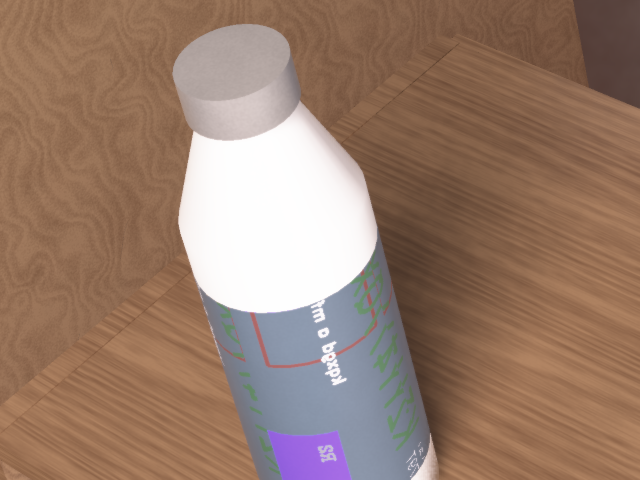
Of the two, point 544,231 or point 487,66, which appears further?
point 487,66

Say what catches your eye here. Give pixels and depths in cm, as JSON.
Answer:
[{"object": "bottle", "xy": [293, 272], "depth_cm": 71.6}]

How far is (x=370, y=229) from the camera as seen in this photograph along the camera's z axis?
28.79 inches

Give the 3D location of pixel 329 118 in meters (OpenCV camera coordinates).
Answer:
(0.005, -0.063, 1.456)

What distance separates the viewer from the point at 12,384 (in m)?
1.369

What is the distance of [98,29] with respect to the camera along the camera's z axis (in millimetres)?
1318

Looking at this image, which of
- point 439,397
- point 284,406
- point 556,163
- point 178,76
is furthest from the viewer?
point 556,163

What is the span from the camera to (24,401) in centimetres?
85.6

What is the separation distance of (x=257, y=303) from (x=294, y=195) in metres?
0.032

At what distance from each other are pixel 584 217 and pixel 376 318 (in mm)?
144

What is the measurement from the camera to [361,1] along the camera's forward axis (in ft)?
4.721

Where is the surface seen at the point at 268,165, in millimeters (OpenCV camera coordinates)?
(-13, -19, 705)

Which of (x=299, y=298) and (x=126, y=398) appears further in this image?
(x=126, y=398)

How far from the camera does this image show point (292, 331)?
72.9cm

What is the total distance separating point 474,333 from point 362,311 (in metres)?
0.109

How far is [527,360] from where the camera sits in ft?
2.709

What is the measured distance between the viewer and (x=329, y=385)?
743 millimetres

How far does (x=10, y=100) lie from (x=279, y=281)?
1.964ft
